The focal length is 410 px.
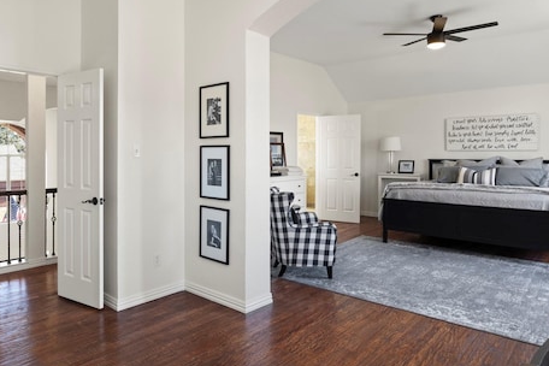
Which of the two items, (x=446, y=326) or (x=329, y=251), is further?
(x=329, y=251)

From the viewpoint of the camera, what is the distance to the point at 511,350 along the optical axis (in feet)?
9.35

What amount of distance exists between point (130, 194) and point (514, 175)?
18.2 feet

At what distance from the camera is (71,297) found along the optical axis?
3570 mm

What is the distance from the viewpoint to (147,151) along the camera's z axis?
11.7 feet

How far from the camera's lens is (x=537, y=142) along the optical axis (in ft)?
22.3

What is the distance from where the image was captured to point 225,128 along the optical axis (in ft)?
11.4

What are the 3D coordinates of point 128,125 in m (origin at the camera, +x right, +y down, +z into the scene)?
(-1.25, -0.49, 3.41)

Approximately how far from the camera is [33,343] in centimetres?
275

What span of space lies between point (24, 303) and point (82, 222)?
86 centimetres

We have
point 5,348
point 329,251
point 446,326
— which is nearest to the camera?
point 5,348

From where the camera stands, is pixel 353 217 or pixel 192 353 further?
pixel 353 217

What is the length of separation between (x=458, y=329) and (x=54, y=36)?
13.6ft

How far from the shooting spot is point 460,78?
23.3ft

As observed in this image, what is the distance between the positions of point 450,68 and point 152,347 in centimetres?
635

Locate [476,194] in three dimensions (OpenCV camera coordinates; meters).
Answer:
(2.56, 0.14, 5.41)

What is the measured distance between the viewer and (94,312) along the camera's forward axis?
3333mm

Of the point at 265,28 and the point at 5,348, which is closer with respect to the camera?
the point at 5,348

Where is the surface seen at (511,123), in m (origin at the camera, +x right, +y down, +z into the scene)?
(3.89, -1.00, 6.97)

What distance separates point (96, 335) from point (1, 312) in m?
1.00

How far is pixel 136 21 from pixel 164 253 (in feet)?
6.82

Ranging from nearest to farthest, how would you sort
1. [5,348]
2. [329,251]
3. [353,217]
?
[5,348] < [329,251] < [353,217]

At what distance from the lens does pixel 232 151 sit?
344cm
